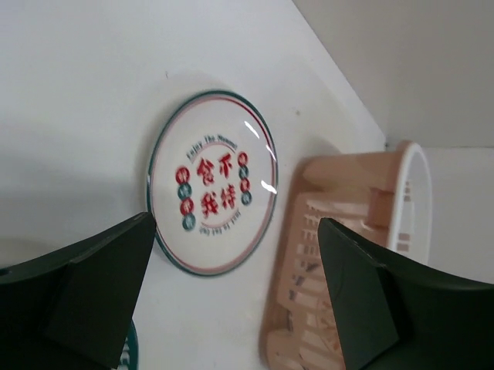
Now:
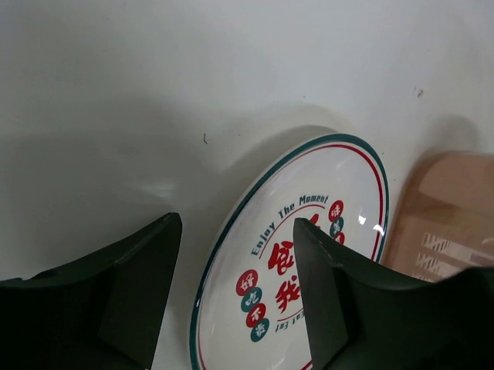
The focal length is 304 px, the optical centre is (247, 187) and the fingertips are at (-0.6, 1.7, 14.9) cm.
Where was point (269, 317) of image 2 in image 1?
[196, 216]
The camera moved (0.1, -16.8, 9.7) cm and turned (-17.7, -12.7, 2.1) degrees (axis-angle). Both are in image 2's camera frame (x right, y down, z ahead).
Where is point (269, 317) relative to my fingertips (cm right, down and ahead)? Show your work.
Same point in image 1: (196, 216)
Lens distortion: small
Without the rotation = (196, 216) rotated by (17.7, 12.7, -2.1) degrees = (263, 121)
Shift in y = 121 - 317 = -196 px
Pixels from centre = 121 - 187 = -66 px
Depth = (focal length × move down - pixels from centre × move ahead) / shift = (304 × (-16.8) - (-66) × 9.7) / (-196) = (-5107.2 - (-640.2)) / (-196) = -4467 / (-196) = 22.8 cm
Right of the camera = (x - centre x) × depth / focal length = (269 - 247) × 22.8 / 304 = 1.7 cm
Down from the camera = (y - centre y) × depth / focal length = (317 - 187) × 22.8 / 304 = 9.8 cm
From the fingertips = (right, down, depth) - fingertips = (1.7, 9.8, 22.8) - (-0.6, 1.7, 14.9) = (2.3, 8.1, 7.9) cm
Between the fingers? no
